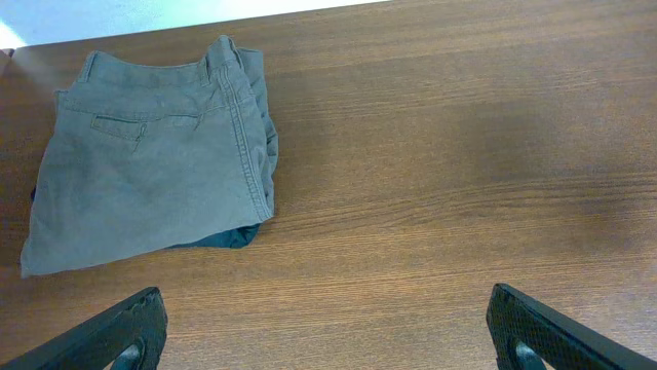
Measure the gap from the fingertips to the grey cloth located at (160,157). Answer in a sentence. The grey cloth located at (160,157) is located 322 mm from the end effector's fingertips.
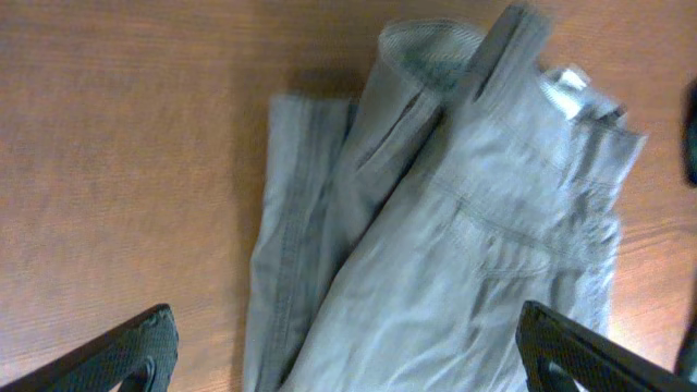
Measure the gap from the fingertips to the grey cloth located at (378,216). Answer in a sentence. The grey cloth located at (378,216) is located 127 mm from the end effector's fingertips.
